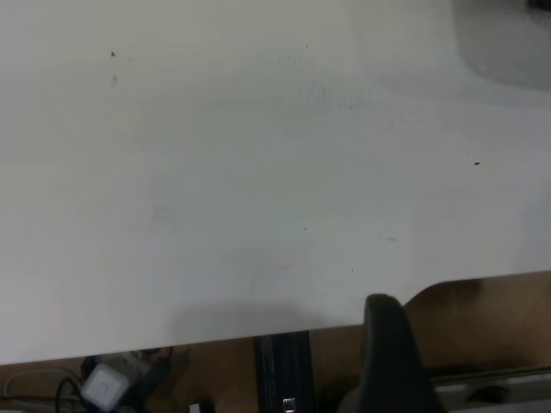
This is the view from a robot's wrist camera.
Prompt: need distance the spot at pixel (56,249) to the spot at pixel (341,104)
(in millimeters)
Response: Around 246 millimeters

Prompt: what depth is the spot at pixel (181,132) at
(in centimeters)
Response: Around 41.5 centimeters

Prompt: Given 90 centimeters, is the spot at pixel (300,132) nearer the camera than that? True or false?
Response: True

